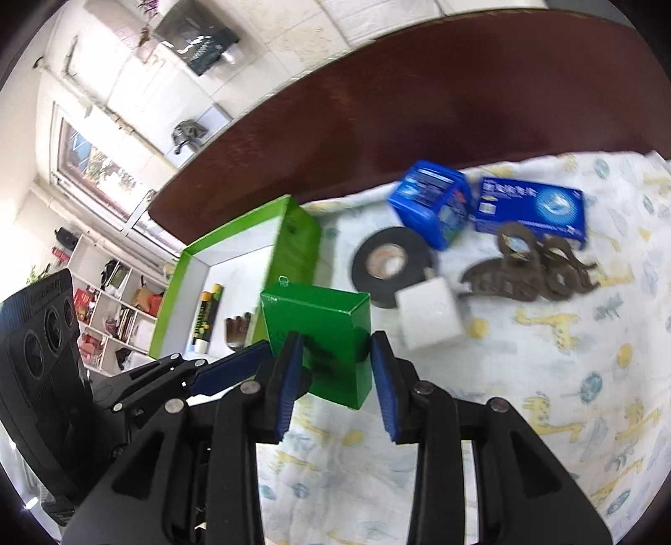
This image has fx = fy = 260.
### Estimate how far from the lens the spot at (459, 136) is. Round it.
About 19 cm.

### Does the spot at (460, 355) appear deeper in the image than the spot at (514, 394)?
yes

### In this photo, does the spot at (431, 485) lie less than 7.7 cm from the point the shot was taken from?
yes

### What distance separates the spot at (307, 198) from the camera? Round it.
Somewhere near 30 cm.

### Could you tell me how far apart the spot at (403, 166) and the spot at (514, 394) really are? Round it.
The distance is about 22 cm.

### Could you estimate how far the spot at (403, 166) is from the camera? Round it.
Estimated at 23 cm.

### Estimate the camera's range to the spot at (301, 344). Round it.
About 11 cm.

